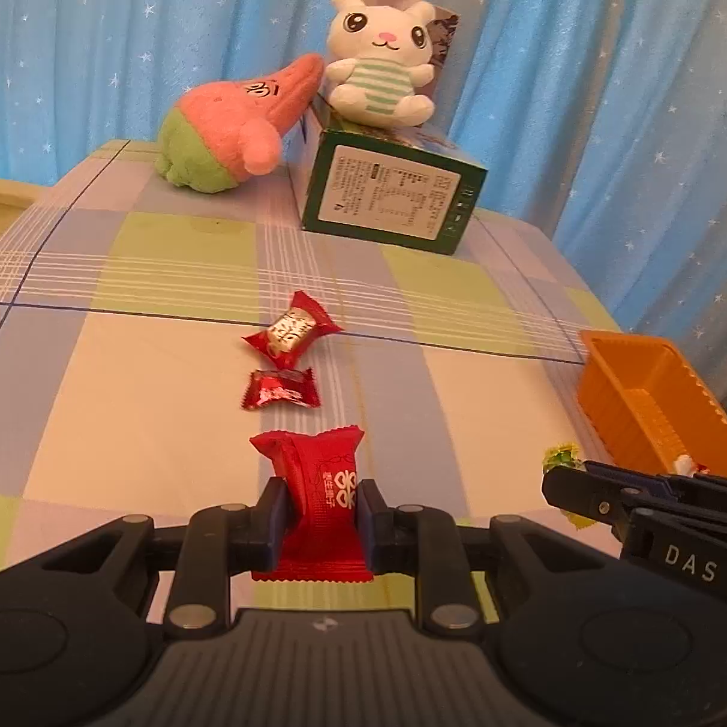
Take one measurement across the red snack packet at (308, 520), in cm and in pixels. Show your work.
True size ≈ 5.4 cm
Edges: (303, 434), (313, 581)
Size in the image = √((313 − 303)² + (581 − 434)²) = 147 px
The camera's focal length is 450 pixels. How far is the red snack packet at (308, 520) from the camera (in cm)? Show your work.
Depth = focal length × true size / size in the image = 450 × 5.4 / 147 = 16.5 cm
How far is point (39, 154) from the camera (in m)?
0.88
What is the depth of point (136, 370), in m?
0.31
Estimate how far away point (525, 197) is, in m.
0.77
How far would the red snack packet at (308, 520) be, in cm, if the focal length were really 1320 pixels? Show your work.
Depth = focal length × true size / size in the image = 1320 × 5.4 / 147 = 48.5 cm
